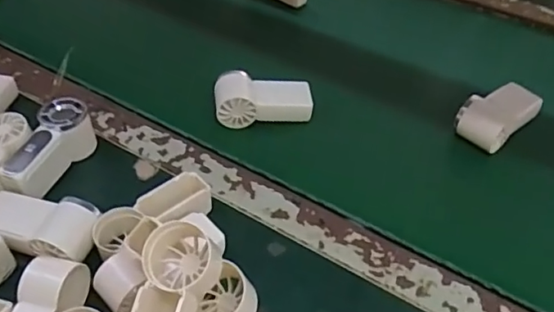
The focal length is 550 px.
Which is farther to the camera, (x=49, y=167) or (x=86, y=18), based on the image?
(x=86, y=18)

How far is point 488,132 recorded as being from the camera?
506mm

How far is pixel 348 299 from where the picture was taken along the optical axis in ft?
1.307

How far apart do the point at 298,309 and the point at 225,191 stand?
12.5 centimetres

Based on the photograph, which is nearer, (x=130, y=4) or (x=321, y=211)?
(x=321, y=211)

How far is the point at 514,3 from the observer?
2.294ft

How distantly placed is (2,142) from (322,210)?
0.271 m

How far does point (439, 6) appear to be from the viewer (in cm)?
72.1

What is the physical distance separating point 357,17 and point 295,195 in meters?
0.327

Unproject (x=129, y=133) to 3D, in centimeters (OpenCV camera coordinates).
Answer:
(-14.0, -2.2, 51.9)

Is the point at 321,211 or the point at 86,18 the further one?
the point at 86,18

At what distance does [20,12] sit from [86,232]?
41.9 centimetres

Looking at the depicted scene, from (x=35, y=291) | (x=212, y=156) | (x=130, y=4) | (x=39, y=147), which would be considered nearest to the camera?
(x=35, y=291)

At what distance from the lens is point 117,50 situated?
668 millimetres

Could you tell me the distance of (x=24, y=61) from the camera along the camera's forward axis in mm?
603

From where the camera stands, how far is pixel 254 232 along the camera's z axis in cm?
43.7

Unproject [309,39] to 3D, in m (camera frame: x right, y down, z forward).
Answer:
(0.041, -0.147, 0.695)

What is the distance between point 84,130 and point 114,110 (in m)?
0.063

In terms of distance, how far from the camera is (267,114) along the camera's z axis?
0.532 metres

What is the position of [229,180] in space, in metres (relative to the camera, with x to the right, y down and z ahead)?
(-0.041, 0.021, 0.477)

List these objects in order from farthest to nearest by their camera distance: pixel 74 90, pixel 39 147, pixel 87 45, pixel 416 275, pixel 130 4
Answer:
pixel 130 4, pixel 87 45, pixel 74 90, pixel 39 147, pixel 416 275

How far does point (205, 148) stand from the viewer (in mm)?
511

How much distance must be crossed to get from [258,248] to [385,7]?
0.423 metres
